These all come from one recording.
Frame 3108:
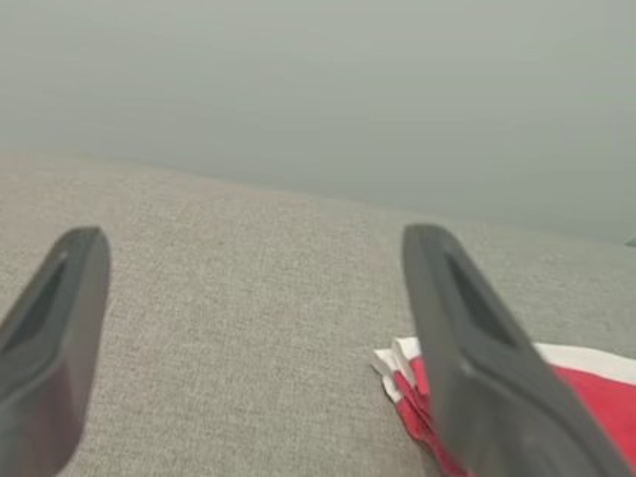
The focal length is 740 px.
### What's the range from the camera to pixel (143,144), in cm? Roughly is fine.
76 cm or so.

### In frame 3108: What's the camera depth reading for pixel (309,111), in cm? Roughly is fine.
That's 73 cm.

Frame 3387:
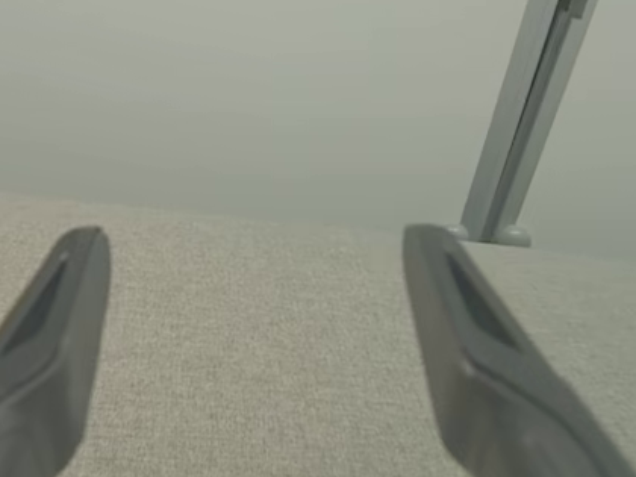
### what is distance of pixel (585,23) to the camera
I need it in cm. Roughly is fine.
It's 72 cm away.

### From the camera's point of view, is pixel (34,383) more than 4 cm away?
Yes

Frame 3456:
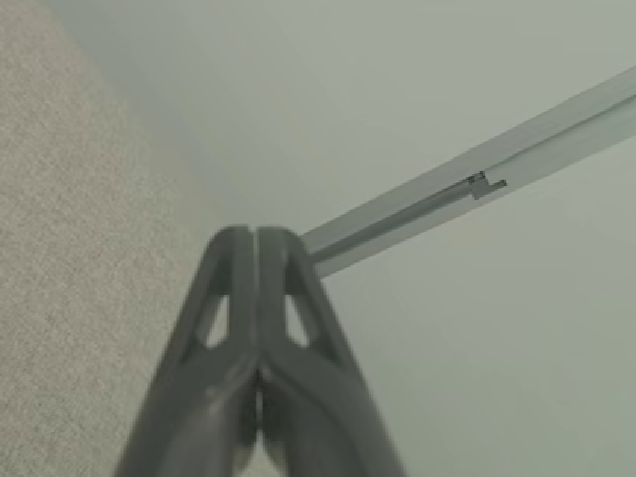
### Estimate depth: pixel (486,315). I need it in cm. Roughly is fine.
Close to 87 cm.

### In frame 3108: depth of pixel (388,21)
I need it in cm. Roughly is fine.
About 68 cm from the camera.

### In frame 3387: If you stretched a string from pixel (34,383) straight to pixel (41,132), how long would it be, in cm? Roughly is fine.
I get 68 cm.

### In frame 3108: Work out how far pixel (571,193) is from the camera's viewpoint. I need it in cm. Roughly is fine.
Approximately 75 cm.

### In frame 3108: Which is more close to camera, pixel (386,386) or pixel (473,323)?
It's pixel (473,323).

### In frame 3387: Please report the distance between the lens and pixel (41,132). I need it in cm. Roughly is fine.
Roughly 70 cm.

